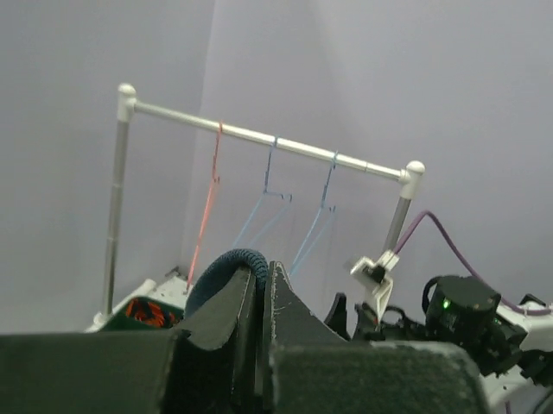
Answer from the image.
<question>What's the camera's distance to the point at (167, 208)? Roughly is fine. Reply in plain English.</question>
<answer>Along the camera's viewing axis, the point at (167, 208) is 97 centimetres out.</answer>
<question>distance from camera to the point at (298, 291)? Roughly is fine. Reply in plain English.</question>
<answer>The camera is separated from the point at (298, 291) by 97 centimetres.</answer>
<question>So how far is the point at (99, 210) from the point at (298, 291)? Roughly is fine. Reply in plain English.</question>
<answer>The real-world distance between the point at (99, 210) and the point at (298, 291) is approximately 56 centimetres.</answer>
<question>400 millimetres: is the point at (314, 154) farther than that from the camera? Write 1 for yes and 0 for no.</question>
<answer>1</answer>
